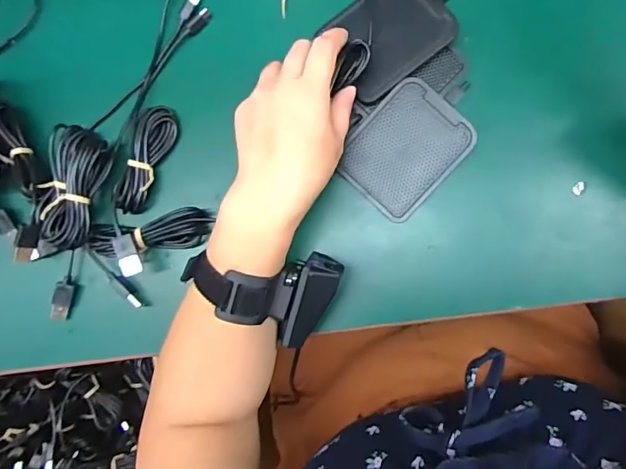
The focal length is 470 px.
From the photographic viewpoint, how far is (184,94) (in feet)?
1.340

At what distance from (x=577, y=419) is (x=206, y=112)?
0.354 meters

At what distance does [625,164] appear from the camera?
0.381 metres

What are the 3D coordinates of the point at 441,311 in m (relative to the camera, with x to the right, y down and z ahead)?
(0.118, 0.070, 0.423)

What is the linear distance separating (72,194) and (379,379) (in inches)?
11.92

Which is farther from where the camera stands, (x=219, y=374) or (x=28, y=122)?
(x=28, y=122)

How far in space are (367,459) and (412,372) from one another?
142mm

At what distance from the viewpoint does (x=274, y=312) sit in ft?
1.138

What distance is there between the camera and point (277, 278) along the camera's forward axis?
13.36 inches

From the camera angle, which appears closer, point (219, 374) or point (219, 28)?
point (219, 374)

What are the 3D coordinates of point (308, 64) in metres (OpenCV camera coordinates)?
(-0.003, -0.114, 0.320)

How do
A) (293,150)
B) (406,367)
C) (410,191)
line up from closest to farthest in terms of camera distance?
(293,150)
(410,191)
(406,367)

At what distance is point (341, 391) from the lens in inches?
18.04

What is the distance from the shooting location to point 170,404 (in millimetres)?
353

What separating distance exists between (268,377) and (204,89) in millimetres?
241

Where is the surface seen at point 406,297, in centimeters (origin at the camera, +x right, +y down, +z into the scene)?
(8.5, 5.7, 42.2)

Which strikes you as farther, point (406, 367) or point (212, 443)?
point (406, 367)

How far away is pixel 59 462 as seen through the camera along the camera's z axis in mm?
575

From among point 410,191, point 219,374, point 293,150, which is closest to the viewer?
point 293,150

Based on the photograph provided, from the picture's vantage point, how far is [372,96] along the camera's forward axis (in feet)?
1.265

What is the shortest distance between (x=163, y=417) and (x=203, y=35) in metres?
0.303

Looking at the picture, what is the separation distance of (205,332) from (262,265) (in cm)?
6.6

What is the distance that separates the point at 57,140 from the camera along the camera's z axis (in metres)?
0.398
